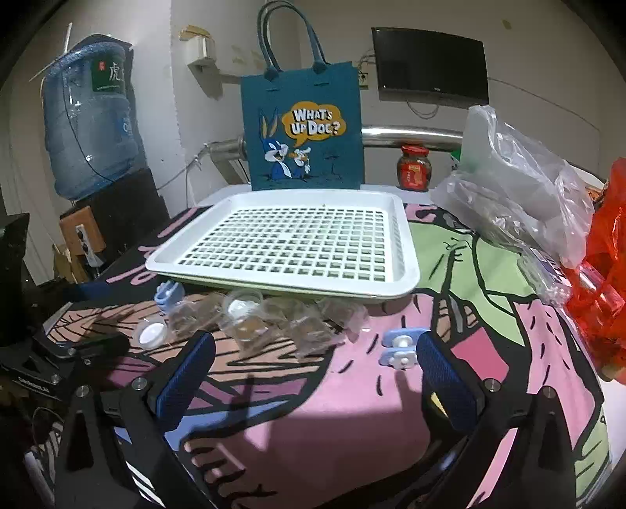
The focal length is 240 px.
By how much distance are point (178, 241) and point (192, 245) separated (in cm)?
2.6

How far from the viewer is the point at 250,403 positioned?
14.5 cm

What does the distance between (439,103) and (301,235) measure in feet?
5.064

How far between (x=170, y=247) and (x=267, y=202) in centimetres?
19.9

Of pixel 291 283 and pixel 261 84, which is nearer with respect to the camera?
pixel 291 283

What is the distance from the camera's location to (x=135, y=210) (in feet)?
1.520

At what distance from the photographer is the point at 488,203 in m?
0.289

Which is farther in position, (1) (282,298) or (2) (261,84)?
(2) (261,84)

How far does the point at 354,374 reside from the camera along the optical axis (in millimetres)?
161

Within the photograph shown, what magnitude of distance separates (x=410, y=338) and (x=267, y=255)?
0.616 ft

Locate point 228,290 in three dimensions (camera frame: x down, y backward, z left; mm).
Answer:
(30, -252, 94)

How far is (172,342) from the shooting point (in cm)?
19.3

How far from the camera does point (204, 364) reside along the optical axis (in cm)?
9.3

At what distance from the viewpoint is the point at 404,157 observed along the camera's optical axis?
18.89 inches

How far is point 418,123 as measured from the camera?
127.9 centimetres

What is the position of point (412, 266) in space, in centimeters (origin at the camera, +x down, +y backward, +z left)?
(0.3, -20.7, -8.9)

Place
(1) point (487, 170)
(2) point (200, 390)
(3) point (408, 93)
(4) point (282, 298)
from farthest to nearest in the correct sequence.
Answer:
(3) point (408, 93) > (1) point (487, 170) > (4) point (282, 298) > (2) point (200, 390)

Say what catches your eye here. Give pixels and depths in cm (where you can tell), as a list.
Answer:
- blue felt tote bag [303, 129]: 46.3 cm
- clear plastic bag [520, 195]
- red plastic bag [603, 266]
- water jug [90, 117]
- red-lidded jar [413, 168]: 46.8 cm
- round white lid [150, 333]: 19.9 cm
